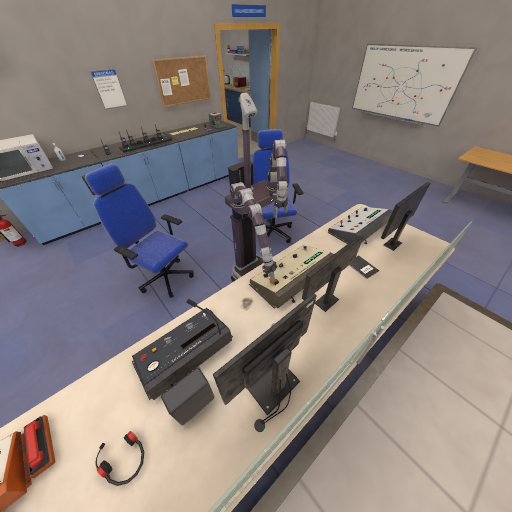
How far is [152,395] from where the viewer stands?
123.5 cm

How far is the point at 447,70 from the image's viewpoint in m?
3.738

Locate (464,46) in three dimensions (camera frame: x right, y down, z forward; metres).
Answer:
(3.082, -3.097, 3.507)

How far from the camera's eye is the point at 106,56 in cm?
312.6

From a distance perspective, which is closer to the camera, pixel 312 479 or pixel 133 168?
pixel 312 479

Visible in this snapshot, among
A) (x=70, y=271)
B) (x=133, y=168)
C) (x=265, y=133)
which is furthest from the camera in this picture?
(x=133, y=168)

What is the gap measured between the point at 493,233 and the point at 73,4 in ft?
20.054

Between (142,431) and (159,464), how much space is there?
172mm

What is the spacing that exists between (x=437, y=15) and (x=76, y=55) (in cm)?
512.7

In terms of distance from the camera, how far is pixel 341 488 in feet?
4.702

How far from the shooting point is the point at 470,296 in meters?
2.628

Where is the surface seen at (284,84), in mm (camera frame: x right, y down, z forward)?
(615, -3702, 5122)

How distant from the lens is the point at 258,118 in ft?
18.705

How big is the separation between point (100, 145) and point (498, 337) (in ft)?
17.428

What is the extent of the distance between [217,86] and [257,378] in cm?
484.0

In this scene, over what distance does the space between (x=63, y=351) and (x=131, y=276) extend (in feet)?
3.199

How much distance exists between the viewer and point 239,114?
7.078 meters

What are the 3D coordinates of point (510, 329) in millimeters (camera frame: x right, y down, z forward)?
(2314, 668, 2157)

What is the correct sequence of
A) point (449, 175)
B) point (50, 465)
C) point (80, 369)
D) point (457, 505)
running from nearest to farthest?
point (50, 465) → point (457, 505) → point (80, 369) → point (449, 175)

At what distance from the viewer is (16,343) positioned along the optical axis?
2302 millimetres

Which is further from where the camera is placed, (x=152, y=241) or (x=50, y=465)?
(x=152, y=241)

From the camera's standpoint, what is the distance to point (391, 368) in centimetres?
192.8

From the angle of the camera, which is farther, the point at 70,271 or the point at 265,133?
the point at 70,271
